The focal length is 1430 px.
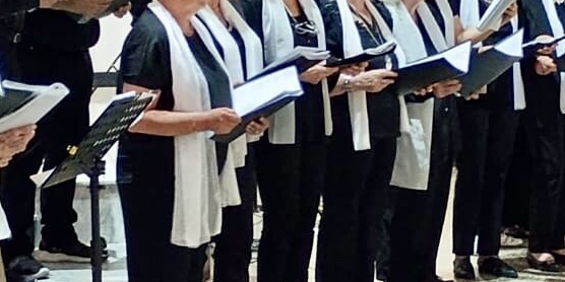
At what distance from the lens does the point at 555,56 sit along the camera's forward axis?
6219 millimetres

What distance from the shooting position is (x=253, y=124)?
445 centimetres

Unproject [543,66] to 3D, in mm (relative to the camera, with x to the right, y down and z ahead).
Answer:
(1118, -320, 6092)

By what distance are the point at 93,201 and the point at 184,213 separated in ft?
0.97

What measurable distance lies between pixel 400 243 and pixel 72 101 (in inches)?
54.4

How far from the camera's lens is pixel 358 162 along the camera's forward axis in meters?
5.14

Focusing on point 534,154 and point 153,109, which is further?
point 534,154

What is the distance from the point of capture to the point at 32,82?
512 cm

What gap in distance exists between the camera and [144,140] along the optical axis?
13.8 ft

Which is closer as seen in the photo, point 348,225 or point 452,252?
point 348,225

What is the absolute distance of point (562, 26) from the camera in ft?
20.8

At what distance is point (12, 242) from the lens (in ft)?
17.4

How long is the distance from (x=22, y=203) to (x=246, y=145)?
3.44ft

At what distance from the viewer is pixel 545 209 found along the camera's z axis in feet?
21.0

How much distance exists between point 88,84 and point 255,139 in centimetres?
87

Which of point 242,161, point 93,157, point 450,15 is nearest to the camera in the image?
point 93,157

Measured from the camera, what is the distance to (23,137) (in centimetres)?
328

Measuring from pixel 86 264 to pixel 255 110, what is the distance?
1720mm

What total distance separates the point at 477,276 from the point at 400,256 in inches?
31.1

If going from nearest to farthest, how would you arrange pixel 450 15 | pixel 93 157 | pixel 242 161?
pixel 93 157 < pixel 242 161 < pixel 450 15

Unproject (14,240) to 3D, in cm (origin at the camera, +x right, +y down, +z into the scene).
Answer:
(-97, 36, 529)

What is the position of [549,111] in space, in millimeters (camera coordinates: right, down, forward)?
(1182, -133, 6295)

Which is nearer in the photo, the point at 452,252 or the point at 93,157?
the point at 93,157
